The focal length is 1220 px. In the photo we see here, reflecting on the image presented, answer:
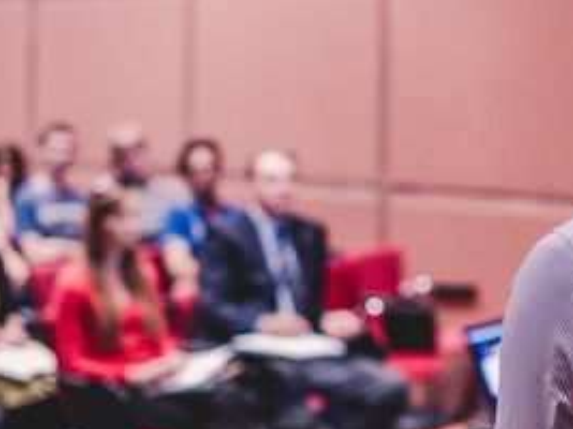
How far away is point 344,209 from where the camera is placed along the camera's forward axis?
6.63m

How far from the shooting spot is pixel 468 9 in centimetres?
608

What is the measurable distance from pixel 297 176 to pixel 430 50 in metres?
1.05

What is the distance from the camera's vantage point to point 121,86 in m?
7.70

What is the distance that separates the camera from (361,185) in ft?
21.6

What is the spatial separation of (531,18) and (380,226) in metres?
1.39

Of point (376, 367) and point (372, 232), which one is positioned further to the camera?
point (372, 232)

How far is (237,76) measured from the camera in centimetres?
707

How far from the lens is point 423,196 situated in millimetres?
6345

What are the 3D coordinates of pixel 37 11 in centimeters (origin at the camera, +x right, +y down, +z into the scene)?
(-164, -134, 816)

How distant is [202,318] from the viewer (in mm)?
5301

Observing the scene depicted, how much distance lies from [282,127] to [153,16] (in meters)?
1.24

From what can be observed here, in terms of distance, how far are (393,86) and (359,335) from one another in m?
1.56

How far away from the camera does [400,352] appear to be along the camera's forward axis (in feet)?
18.7

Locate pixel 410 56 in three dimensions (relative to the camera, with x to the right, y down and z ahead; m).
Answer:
(0.65, -0.82, 6.33)

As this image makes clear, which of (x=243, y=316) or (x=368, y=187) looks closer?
(x=243, y=316)

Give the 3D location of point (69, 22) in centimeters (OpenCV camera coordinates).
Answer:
(-140, -124, 797)

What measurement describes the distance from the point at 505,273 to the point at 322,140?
1332mm

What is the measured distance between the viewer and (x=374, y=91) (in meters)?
6.48

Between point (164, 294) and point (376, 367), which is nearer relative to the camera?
point (376, 367)

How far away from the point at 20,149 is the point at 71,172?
71cm
